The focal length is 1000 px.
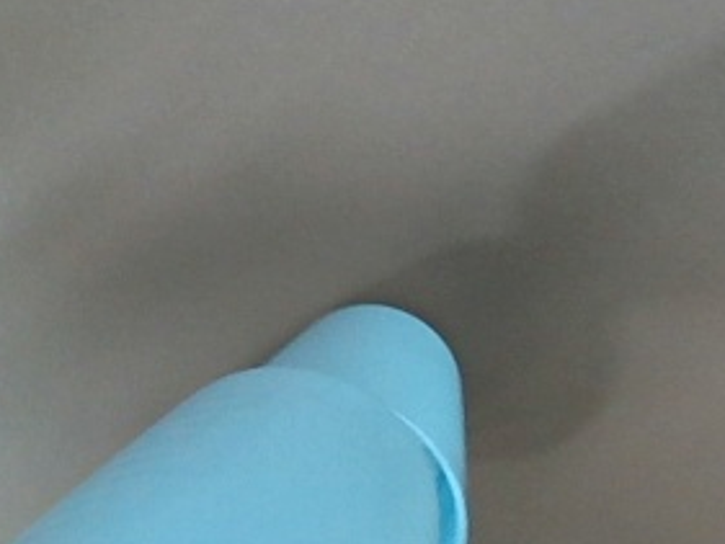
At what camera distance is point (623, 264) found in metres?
0.299

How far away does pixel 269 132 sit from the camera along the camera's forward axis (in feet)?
1.013

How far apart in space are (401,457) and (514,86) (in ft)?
0.486

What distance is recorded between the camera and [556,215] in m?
0.298

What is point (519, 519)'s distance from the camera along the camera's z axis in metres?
0.336

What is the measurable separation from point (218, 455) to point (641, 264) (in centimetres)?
18.5

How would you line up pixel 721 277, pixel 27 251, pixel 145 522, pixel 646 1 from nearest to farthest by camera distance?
1. pixel 145 522
2. pixel 646 1
3. pixel 721 277
4. pixel 27 251

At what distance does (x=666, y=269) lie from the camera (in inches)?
11.67

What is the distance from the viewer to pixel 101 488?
0.474 ft

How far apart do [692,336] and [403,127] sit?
0.361 ft

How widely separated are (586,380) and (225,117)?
0.139 meters

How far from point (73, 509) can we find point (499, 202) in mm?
187

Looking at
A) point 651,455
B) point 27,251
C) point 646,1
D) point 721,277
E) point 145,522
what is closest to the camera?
point 145,522

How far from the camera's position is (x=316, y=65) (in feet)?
0.979

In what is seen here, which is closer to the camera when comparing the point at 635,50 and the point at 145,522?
the point at 145,522

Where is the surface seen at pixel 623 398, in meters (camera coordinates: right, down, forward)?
(0.084, 0.041, 0.314)

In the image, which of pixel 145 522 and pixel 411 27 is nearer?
pixel 145 522

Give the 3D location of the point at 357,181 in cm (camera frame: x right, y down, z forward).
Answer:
(-0.1, -2.7, 30.8)

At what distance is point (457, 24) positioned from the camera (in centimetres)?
28.5

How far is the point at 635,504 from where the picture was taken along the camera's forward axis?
32.5 cm

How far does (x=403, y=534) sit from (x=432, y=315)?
165 millimetres

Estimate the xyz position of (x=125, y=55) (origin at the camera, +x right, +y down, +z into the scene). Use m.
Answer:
(-0.070, -0.065, 0.310)

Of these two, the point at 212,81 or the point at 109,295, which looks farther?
the point at 109,295
